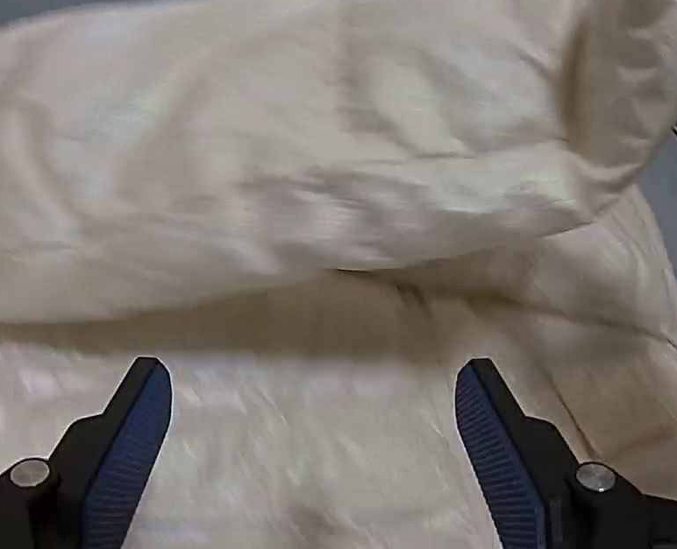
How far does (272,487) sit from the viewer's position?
0.653ft

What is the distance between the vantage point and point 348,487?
8.29 inches

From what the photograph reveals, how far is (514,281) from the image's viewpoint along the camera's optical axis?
0.316 metres

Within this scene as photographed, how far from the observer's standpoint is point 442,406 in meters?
0.254

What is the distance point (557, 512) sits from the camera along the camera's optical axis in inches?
2.88

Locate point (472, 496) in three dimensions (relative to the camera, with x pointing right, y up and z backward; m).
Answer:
(0.061, -0.101, -0.225)

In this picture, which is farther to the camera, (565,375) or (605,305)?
(605,305)

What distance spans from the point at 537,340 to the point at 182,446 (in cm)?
21.5

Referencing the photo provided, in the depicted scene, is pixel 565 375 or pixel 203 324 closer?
pixel 203 324

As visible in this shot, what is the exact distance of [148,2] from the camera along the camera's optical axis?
43.4cm

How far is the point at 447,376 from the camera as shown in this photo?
0.269m

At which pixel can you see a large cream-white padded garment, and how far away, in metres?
(274, 426), 0.216 metres

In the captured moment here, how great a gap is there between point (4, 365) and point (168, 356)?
0.070 meters

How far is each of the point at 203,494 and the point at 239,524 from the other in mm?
18

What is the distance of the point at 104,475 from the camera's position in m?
0.080

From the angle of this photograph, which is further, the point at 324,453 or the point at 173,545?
the point at 324,453

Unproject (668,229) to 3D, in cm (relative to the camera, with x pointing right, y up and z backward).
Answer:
(36.3, 4.2, -51.3)

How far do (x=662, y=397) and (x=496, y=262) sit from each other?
15.3 cm
